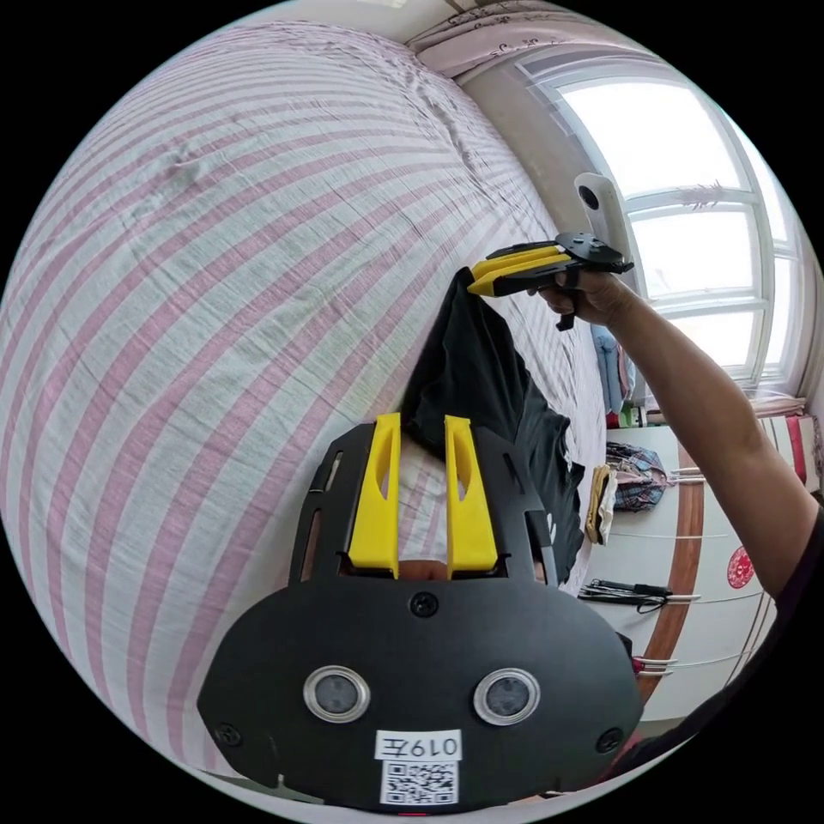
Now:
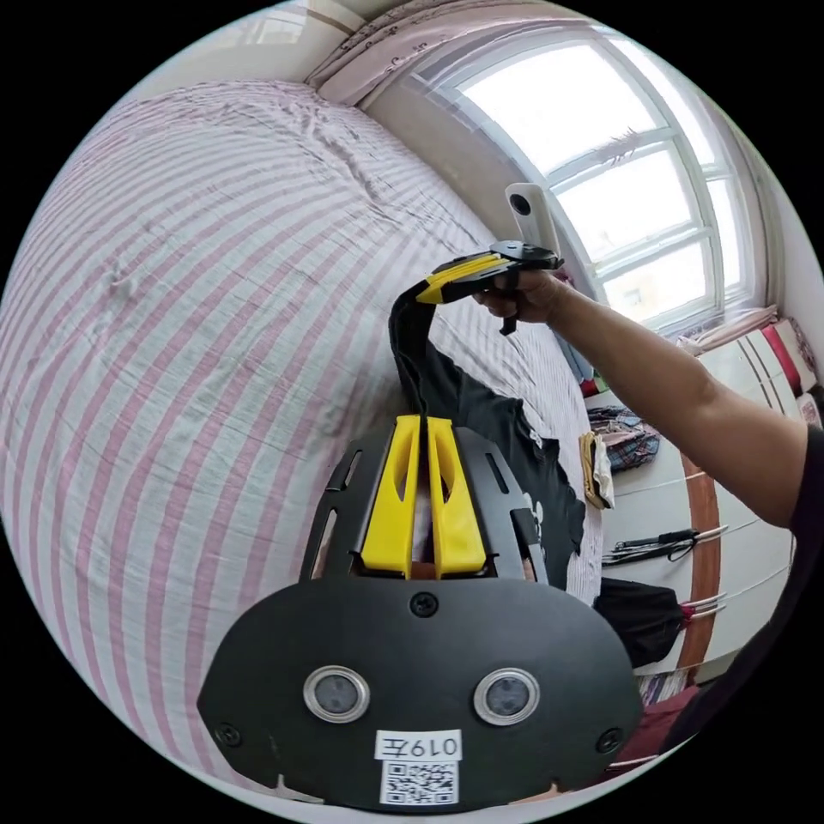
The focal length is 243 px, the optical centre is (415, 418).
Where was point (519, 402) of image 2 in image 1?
[566, 421]
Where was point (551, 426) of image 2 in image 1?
[579, 450]
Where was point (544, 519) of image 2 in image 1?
[555, 541]
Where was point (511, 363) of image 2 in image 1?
[564, 379]
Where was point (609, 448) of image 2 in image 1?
[618, 486]
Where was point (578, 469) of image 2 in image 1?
[586, 498]
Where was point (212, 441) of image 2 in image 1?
[271, 394]
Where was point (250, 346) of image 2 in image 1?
[343, 282]
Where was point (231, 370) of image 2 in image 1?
[314, 305]
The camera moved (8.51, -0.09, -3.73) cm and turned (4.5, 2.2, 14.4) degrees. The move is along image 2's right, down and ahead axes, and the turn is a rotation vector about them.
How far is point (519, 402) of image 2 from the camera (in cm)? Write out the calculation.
Same point in image 1: (566, 421)
Lens distortion: too large to triangulate
Estimated depth ≈ 60.4 cm
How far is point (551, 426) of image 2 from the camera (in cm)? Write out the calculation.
Same point in image 1: (579, 450)
Lens distortion: too large to triangulate
Estimated depth ≈ 83.8 cm
